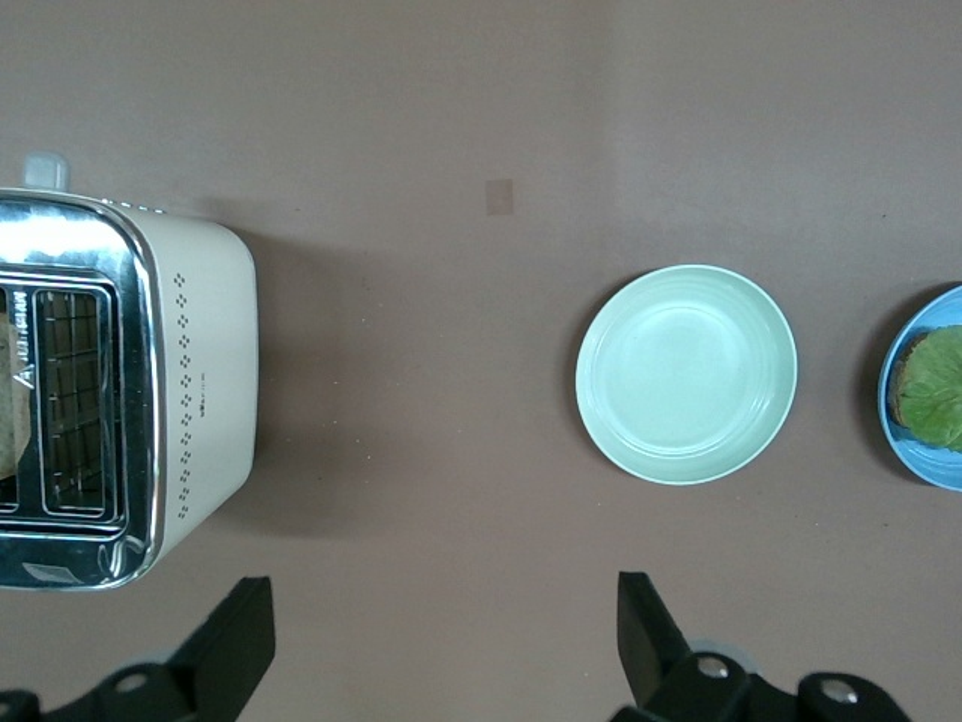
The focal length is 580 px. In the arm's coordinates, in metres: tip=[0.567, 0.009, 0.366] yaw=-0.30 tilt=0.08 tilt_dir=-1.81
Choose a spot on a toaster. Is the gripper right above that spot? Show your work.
Toaster: pixel (128, 301)
Where the gripper would land: (472, 366)
Gap right in the picture: about -0.196 m
Gap up in the picture: about 0.074 m
Picture right, in the arm's axes = (cos(yaw), sin(yaw)) = (cos(-0.30), sin(-0.30)) = (0.955, -0.296)
Picture up, in the arm's axes = (-sin(yaw), cos(yaw)) = (0.296, 0.955)
Move = gap right * picture right + gap up * picture up = -0.196 * (0.955, -0.296) + 0.074 * (0.296, 0.955) = (-0.165, 0.129) m
Goal = tip + move = (0.567, 0.009) + (-0.165, 0.129) = (0.402, 0.138) m
Length of the move = sqrt((-0.165)^2 + 0.129^2) = 0.209 m
Lined up (within 0.02 m)? 0.209 >= 0.02, so no
